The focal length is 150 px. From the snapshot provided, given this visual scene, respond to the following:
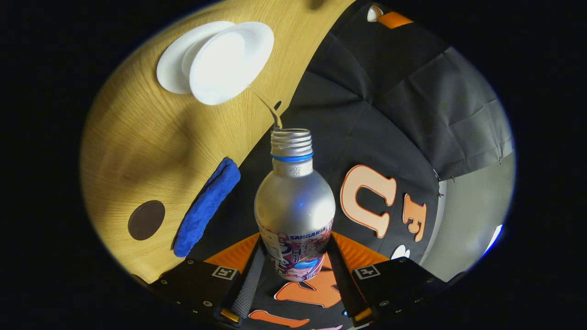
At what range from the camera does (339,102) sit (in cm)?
50.2

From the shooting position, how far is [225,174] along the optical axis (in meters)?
0.285

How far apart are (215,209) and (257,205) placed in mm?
320

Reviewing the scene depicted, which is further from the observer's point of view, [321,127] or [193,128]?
[321,127]

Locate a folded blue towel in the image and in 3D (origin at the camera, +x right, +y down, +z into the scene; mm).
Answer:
(207, 206), at (-195, 95, 275)

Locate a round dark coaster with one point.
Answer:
[146,220]

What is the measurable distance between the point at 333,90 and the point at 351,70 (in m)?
0.163

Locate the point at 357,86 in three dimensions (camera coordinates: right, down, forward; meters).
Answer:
(0.264, -0.393, 0.487)

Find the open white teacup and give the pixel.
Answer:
[232, 62]

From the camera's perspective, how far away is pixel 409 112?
0.483 meters

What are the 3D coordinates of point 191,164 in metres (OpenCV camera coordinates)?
(-0.152, -0.007, 0.177)

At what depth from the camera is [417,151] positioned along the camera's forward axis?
611 mm

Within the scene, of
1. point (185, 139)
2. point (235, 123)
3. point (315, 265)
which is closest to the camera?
point (315, 265)

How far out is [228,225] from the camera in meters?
0.359

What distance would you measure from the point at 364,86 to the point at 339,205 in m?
0.556

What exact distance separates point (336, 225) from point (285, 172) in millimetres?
411

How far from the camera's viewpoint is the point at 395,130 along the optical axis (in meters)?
0.565

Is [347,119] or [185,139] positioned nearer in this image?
[185,139]

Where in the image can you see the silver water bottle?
(294, 206)

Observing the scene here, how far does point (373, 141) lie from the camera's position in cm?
53.3

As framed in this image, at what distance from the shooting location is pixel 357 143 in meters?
0.524
